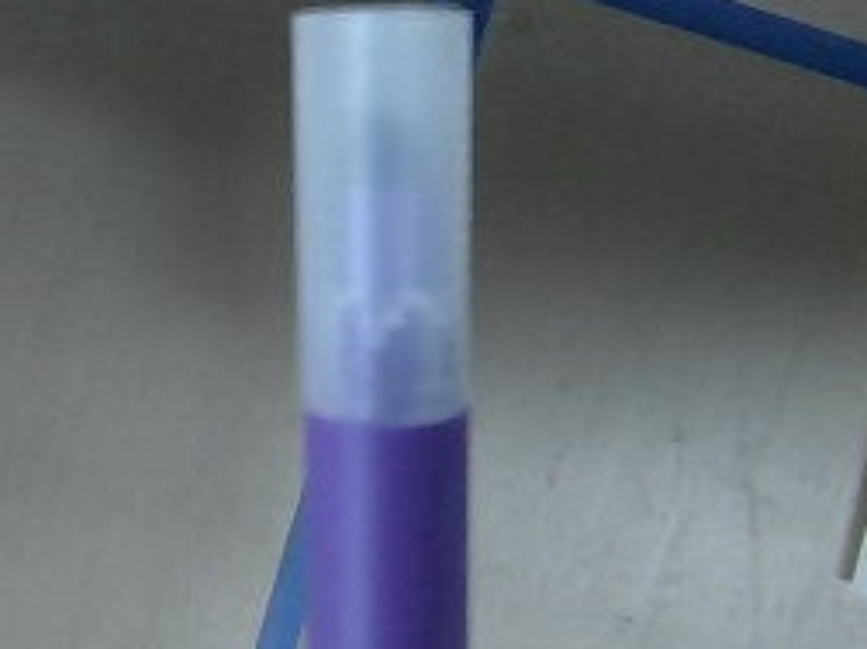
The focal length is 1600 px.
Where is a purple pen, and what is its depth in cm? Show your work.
Location: (385, 74)
Endpoints: (309, 597), (464, 597)
Size in the image = 464 - 309 = 155 px
Physical size ≈ 1.5 cm
Depth = focal length · physical size / size in the image = 1600 · 1.5 / 155 = 15.5 cm
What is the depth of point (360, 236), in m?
0.146
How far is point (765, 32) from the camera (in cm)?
38.6
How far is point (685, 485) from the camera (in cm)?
40.7
